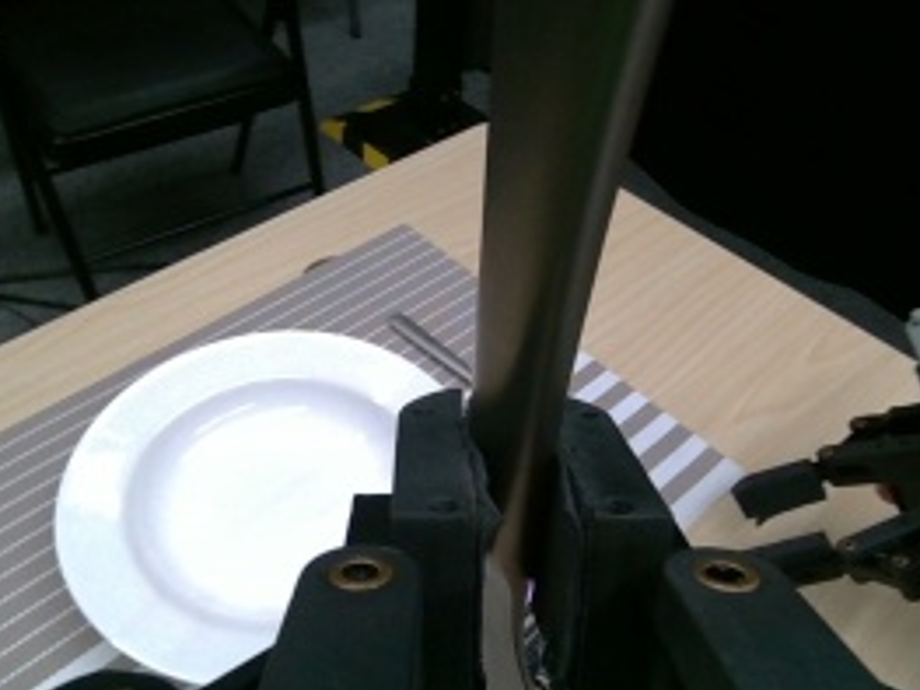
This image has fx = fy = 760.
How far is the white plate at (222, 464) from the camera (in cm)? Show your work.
Physical size ≈ 19.8 cm
Edge pixels: (104, 633), (330, 338)
Apparent size = sqrt((330 - 104)^2 + (633 - 338)^2) = 372 px
Distance = focal length * physical size / apparent size = 760 * 19.8 / 372 = 40.5 cm
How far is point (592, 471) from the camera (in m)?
0.087
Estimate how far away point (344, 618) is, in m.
0.064
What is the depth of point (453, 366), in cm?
48.2
